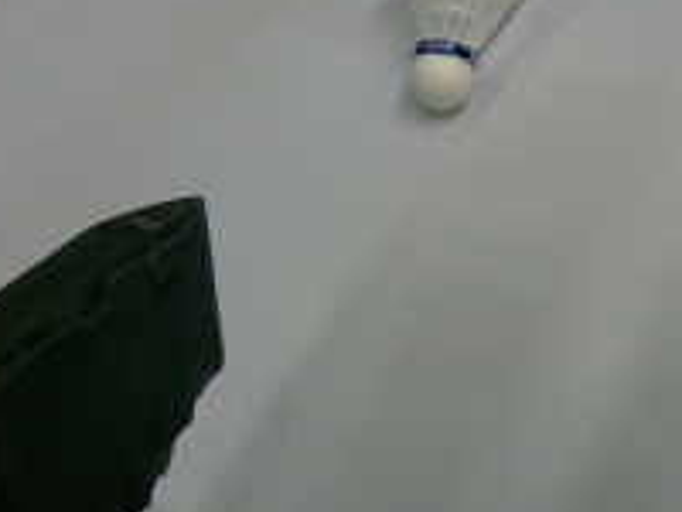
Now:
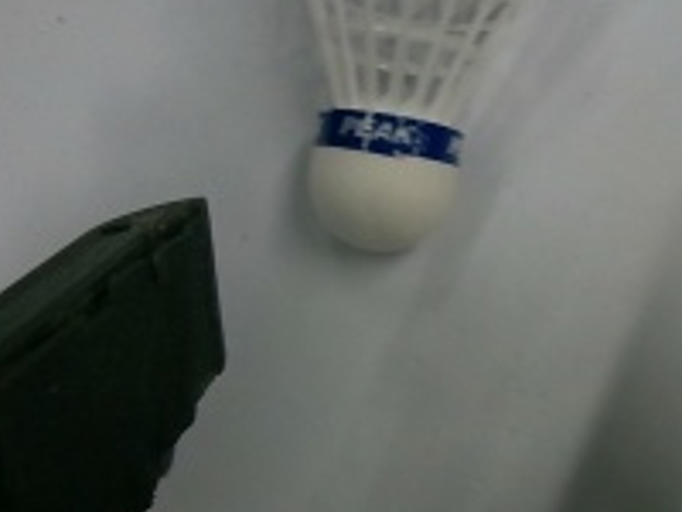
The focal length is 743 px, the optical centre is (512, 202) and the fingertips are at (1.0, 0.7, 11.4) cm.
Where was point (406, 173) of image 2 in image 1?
[447, 62]
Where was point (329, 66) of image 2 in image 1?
[419, 26]
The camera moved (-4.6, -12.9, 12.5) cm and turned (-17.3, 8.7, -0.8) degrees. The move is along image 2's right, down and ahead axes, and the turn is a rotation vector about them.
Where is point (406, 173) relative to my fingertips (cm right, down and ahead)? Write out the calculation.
Same point in image 1: (447, 62)
Lens distortion: small
Without the rotation = (447, 62) rotated by (17.3, -8.7, 0.8) degrees = (320, -203)
Parallax in y = -203 − 173 = -376 px
Pixels from centre = -203 − 202 = -405 px
Depth = (focal length × move down − pixels from centre × move ahead) ÷ parallax = (743 × (-12.9) − (-405) × 12.5) ÷ (-376) = (-9584.7 − (-5062.5)) ÷ (-376) = -4522.2 ÷ (-376) = 12.0 cm
Right of the camera = (x − centre x) × depth ÷ focal length = (406 − 512) × 12.0 ÷ 743 = -1.7 cm
Down from the camera = (y − centre y) × depth ÷ focal length = (173 − 202) × 12.0 ÷ 743 = -0.5 cm
Offset = (right, down, depth) − fingertips = (-1.7, -0.5, 12.0) − (1.0, 0.7, 11.4) = (-2.7, -1.2, 0.6) cm
Between the fingers? maybe
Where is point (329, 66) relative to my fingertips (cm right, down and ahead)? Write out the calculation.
Same point in image 1: (419, 26)
Lens distortion: small
Without the rotation = (419, 26) rotated by (17.3, -8.7, 0.8) degrees = (284, -252)
Parallax in y = -252 − 66 = -318 px
Pixels from centre = -252 − 202 = -454 px
Depth = (focal length × move down − pixels from centre × move ahead) ÷ parallax = (743 × (-12.9) − (-454) × 12.5) ÷ (-318) = (-9584.7 − (-5675)) ÷ (-318) = -3909.7 ÷ (-318) = 12.3 cm
Right of the camera = (x − centre x) × depth ÷ focal length = (329 − 512) × 12.3 ÷ 743 = -3.0 cm
Down from the camera = (y − centre y) × depth ÷ focal length = (66 − 202) × 12.3 ÷ 743 = -2.3 cm
Offset = (right, down, depth) − fingertips = (-3.0, -2.3, 12.3) − (1.0, 0.7, 11.4) = (-4.0, -3.0, 0.9) cm
Between the fingers? no
